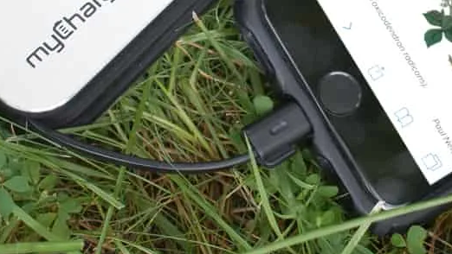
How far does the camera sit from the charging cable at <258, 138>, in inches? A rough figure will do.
About 14 in
